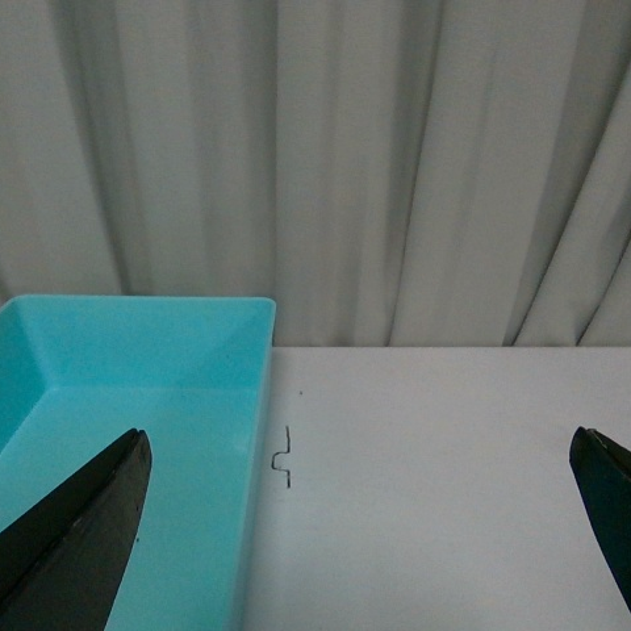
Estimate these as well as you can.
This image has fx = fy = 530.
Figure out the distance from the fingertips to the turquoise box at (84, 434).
42.5 cm
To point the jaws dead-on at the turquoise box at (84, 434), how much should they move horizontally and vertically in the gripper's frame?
left: 20.5 cm, down: 24.9 cm
